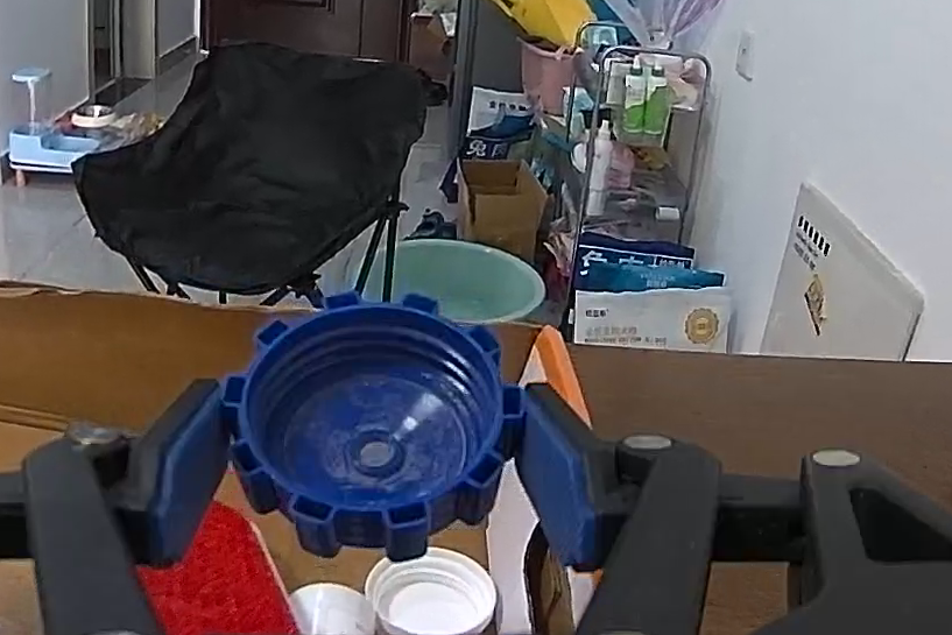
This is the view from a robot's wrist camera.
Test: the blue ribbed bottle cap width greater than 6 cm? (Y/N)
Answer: N
